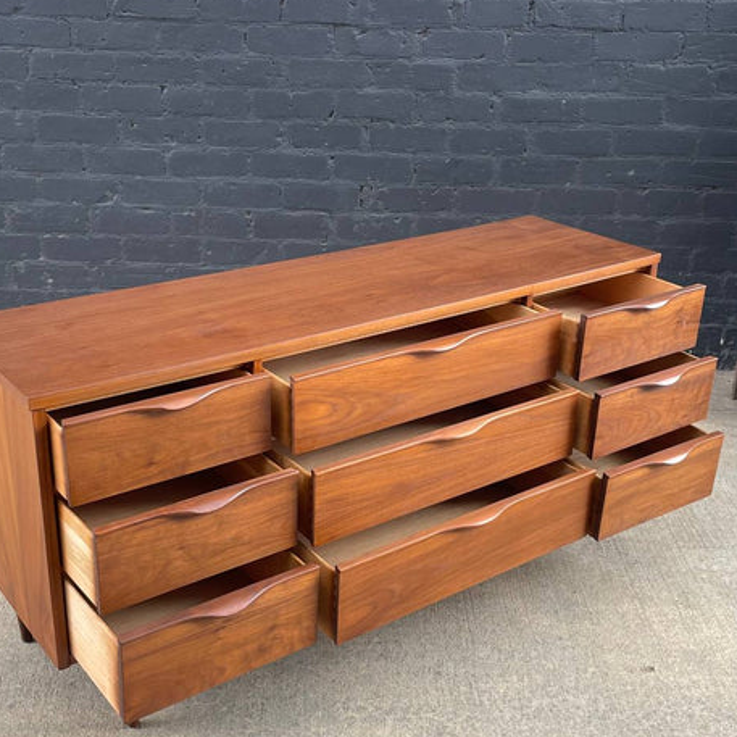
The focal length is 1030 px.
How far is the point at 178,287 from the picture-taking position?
1.80m

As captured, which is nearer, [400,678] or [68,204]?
[400,678]

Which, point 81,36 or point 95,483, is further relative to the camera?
point 81,36

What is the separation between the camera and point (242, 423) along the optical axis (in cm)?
152

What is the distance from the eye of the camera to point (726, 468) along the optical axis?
2553mm

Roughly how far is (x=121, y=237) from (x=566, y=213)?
4.23 feet

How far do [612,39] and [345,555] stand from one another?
1786 mm

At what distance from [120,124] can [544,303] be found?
1366mm

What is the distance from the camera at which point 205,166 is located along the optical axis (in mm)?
2897

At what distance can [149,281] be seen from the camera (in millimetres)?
3002

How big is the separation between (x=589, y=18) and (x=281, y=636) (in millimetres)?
1982

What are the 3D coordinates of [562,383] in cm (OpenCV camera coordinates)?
(36, 3, 192)

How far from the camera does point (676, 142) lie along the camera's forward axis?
2945 millimetres

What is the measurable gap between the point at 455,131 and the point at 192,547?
1773 millimetres

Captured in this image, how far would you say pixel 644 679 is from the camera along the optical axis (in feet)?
5.89

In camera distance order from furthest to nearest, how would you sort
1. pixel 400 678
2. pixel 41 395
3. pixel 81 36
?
pixel 81 36, pixel 400 678, pixel 41 395

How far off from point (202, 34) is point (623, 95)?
3.83ft

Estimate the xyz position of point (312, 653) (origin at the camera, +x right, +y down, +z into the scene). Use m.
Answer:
(-0.10, 0.51, 1.84)

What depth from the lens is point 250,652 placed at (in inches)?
60.6

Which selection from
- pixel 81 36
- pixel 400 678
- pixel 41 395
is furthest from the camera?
pixel 81 36

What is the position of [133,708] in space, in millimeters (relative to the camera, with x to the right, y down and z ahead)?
(-333, 482, 1440)

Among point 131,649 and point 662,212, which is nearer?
point 131,649

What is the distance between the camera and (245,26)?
276 cm
